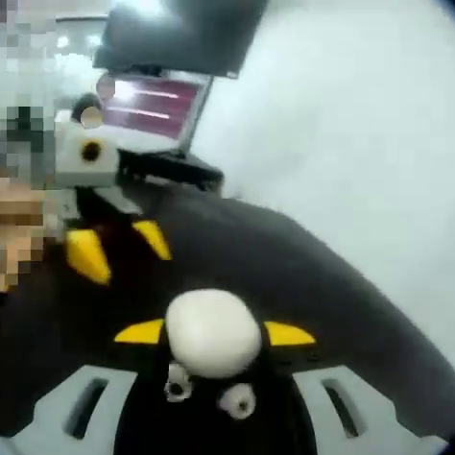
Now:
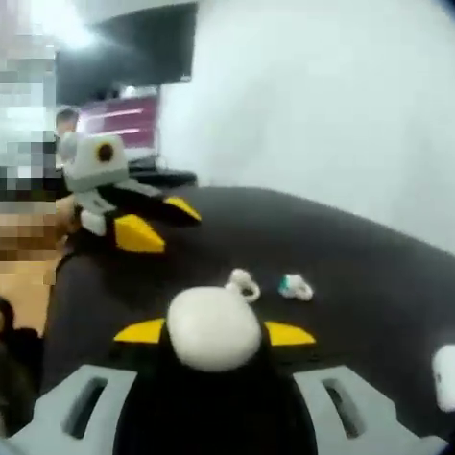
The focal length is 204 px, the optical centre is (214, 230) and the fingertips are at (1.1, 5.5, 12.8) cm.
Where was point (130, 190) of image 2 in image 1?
[105, 200]
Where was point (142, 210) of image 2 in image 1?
[107, 227]
